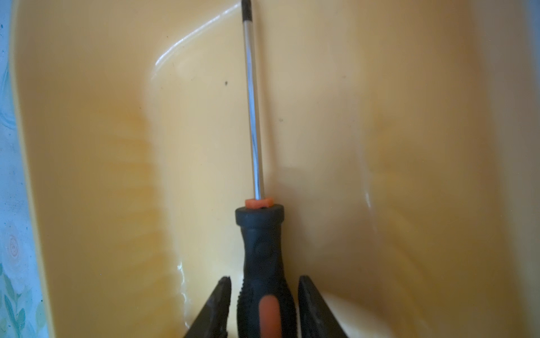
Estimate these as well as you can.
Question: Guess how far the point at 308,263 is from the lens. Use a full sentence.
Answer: Relative to the camera, the point at 308,263 sits at a depth of 10.8 centimeters.

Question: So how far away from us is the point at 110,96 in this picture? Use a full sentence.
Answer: From where the picture was taken, the point at 110,96 is about 11.9 centimeters away.

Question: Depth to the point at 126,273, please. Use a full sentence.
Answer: The estimated depth of the point at 126,273 from the camera is 11.8 centimeters.

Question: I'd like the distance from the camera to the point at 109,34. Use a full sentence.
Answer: The z-distance from the camera to the point at 109,34 is 10.6 centimeters.

